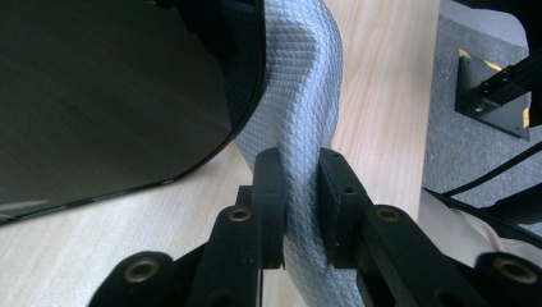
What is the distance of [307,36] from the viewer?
0.083 metres

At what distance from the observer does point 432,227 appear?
0.795ft

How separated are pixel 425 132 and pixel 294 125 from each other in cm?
16.3

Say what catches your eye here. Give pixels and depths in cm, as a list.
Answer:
- grey cloth (301, 128): 8.9 cm

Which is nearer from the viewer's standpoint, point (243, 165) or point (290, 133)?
point (290, 133)

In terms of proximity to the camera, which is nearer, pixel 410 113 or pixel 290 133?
pixel 290 133

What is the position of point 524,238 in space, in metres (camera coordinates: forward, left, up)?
(0.345, -0.317, -0.106)

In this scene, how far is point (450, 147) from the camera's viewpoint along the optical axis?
1028 millimetres

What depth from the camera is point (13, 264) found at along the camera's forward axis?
0.135 m

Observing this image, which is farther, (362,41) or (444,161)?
(444,161)

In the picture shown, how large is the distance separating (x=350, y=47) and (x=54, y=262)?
238 millimetres

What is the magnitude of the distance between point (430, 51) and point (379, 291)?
0.793 ft

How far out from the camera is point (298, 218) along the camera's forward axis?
89 mm

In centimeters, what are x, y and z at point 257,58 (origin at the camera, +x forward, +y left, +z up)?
(8.5, 0.4, 2.9)

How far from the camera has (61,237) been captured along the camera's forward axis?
142 mm

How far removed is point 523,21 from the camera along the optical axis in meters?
1.112

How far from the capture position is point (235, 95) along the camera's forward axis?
0.322ft

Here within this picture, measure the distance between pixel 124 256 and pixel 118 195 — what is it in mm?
33
